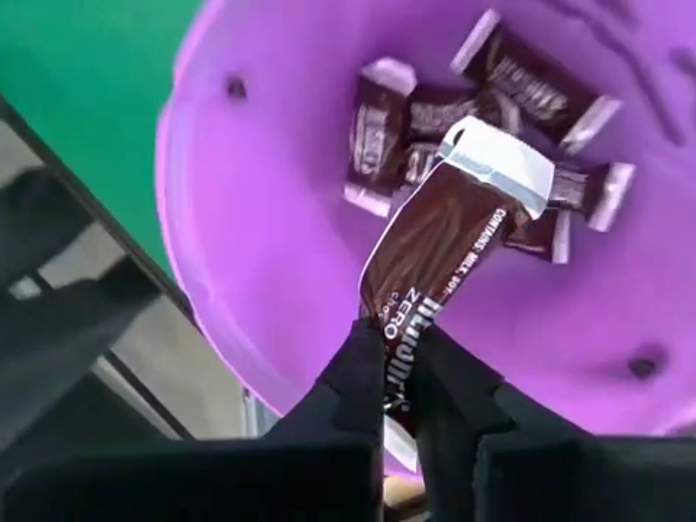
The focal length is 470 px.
Can you measure the candy bar at (447,239) to point (174,145)? Report lengths in metres. If it isn't there, say 'N/A'.
My estimate is 0.101 m.
Would you say the purple bucket at (251,276) sits under 0.35 m away from the camera? True or false? If it isn't there, say 'N/A'.
true
Where in the image do you see a dark chocolate bar, and how far from the camera (in metres)? If it isn't there, say 'N/A'.
(434,276), 0.096 m
Is point (110,115) nearer than 0.2 m to the camera or not? True or false?
false
Range to point (273,231)? Report lengths in metres.
0.191 m, roughly.
